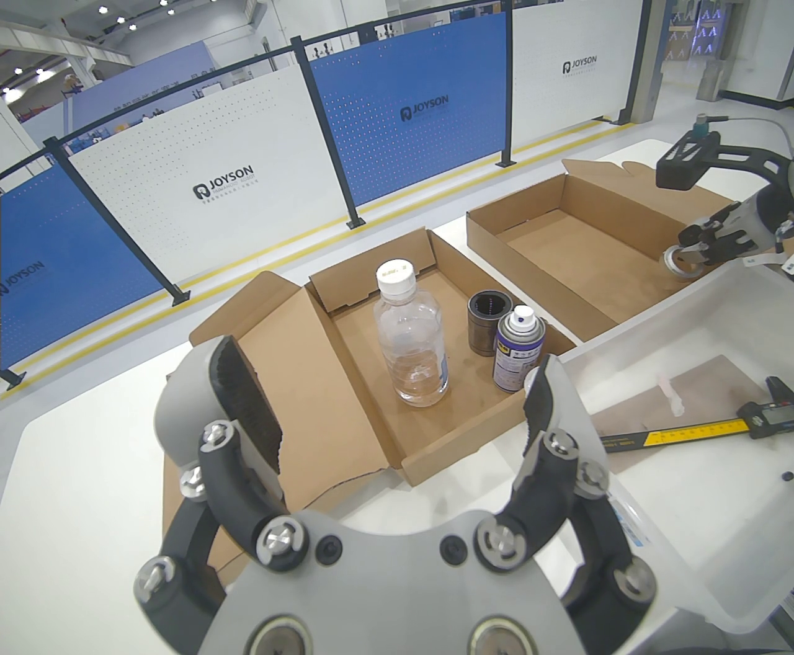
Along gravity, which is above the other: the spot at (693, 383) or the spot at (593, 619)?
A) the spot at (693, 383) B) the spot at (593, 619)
B

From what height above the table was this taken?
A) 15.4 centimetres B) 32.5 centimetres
B

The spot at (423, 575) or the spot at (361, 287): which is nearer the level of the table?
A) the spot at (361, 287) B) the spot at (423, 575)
A

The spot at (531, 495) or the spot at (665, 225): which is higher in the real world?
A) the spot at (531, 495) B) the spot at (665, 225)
A

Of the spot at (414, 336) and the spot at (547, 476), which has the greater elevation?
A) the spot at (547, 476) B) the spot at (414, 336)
A

